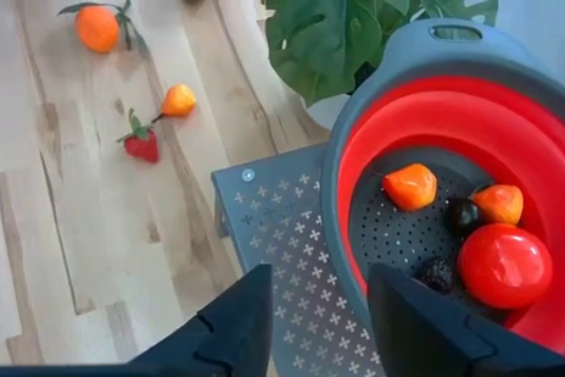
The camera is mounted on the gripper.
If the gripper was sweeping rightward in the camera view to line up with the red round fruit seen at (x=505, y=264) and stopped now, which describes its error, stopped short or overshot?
stopped short
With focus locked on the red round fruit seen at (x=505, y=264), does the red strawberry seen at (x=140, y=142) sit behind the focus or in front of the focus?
behind the focus
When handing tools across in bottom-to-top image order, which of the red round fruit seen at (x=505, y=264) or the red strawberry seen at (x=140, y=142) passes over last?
the red strawberry
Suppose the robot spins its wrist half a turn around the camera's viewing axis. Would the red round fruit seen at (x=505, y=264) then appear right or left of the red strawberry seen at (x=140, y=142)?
left
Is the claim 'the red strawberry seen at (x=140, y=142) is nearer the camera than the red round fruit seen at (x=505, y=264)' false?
yes
